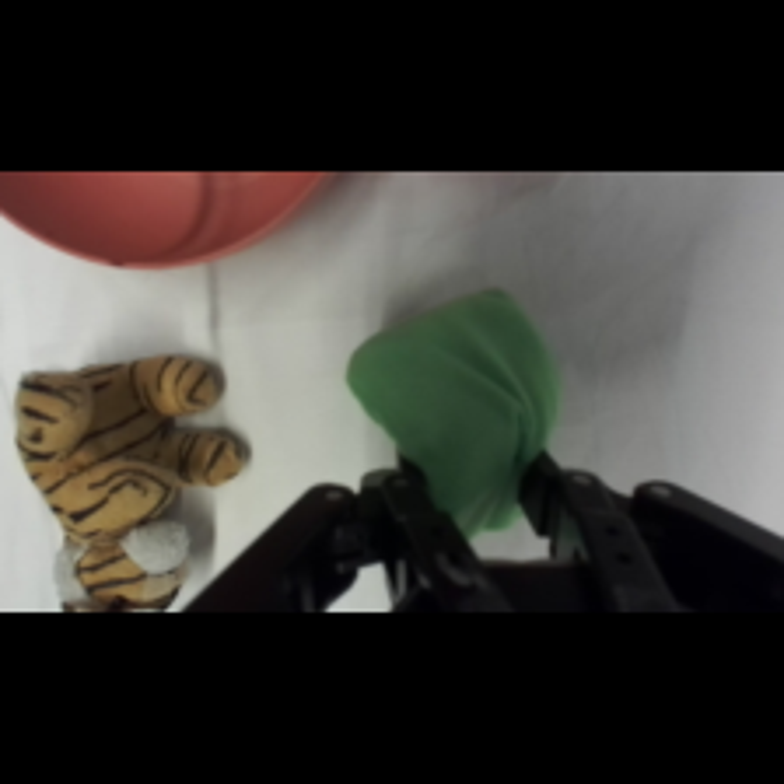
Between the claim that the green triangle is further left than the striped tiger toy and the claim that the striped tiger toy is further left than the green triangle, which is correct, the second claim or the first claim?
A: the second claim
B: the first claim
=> A
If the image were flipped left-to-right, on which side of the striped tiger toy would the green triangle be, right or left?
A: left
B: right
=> A
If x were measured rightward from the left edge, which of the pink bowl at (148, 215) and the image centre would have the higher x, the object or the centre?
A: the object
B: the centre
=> B
